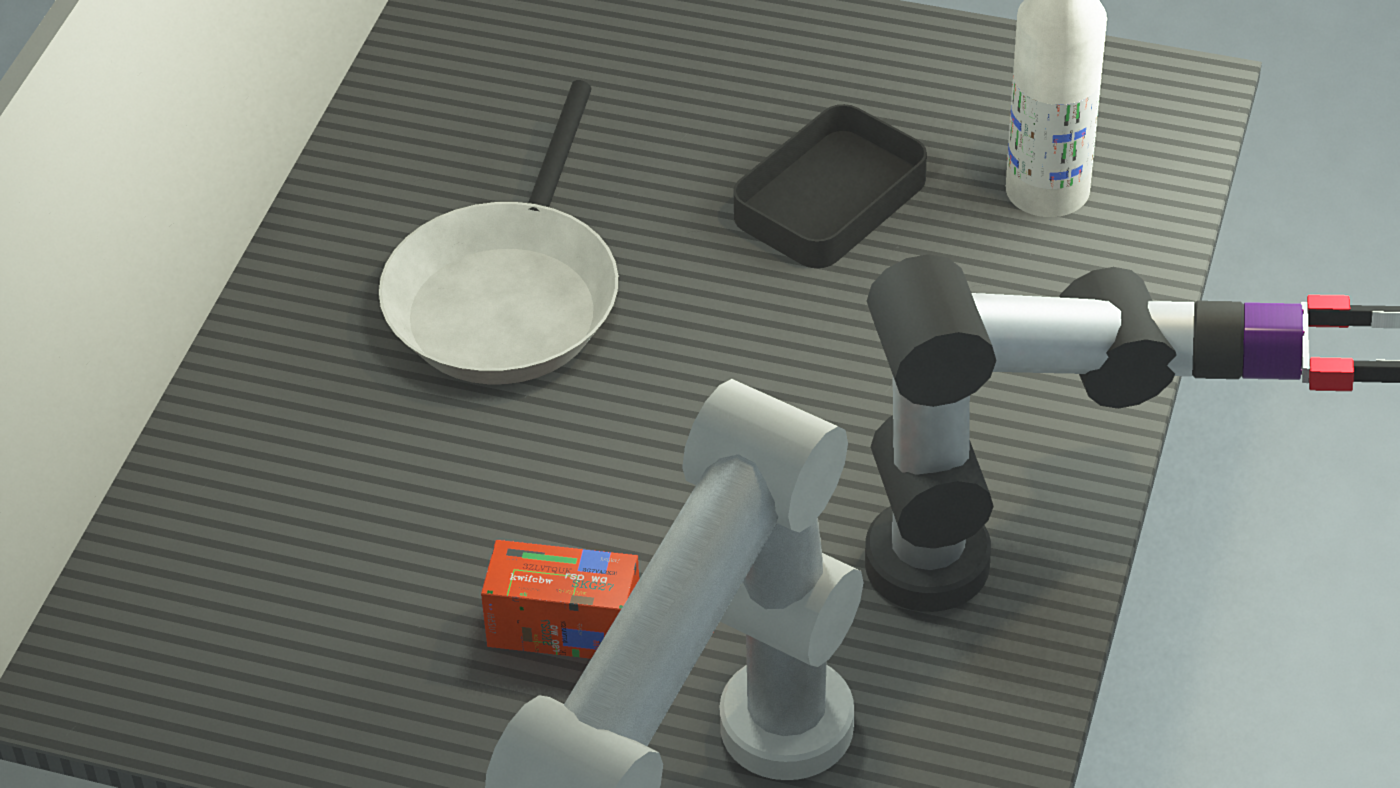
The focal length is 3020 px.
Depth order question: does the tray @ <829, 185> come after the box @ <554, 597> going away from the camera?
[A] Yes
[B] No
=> [A] Yes
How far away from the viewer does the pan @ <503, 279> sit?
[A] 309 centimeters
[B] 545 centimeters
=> [A] 309 centimeters
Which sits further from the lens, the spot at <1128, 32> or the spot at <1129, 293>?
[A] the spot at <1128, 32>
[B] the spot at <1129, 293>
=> [A] the spot at <1128, 32>
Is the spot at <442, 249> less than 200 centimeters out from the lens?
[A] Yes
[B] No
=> [B] No
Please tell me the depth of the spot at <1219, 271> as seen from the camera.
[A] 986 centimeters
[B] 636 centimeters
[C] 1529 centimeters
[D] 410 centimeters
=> [D] 410 centimeters
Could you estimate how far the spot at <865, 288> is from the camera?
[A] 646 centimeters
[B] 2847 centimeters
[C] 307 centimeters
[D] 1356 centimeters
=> [C] 307 centimeters
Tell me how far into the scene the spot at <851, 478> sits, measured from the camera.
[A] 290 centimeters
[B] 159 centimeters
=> [A] 290 centimeters
